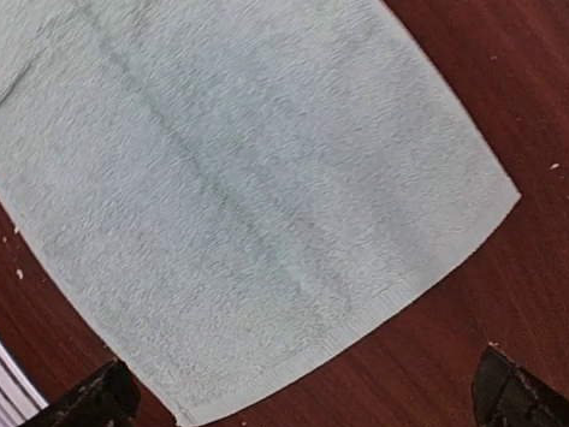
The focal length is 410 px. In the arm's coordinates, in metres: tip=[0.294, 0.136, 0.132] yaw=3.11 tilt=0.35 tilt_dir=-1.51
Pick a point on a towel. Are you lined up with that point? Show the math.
Towel: pixel (224, 148)
Where the gripper would land: (314, 259)
Error right in the picture: about -0.046 m
Error up in the picture: about 0.060 m
Picture right, in the arm's axes = (cos(yaw), sin(yaw)) = (cos(3.11), sin(3.11)) = (-1.000, 0.032)
Picture up, in the arm's axes = (-sin(yaw), cos(yaw)) = (-0.032, -1.000)
Move = error right * picture right + error up * picture up = -0.046 * (-1.000, 0.032) + 0.060 * (-0.032, -1.000) = (0.044, -0.061) m
Target = tip + move = (0.294, 0.136) + (0.044, -0.061) = (0.338, 0.075) m
Length of the move = sqrt(0.044^2 + (-0.061)^2) = 0.075 m
Lined up (within 0.02 m)? 0.075 >= 0.02, so no
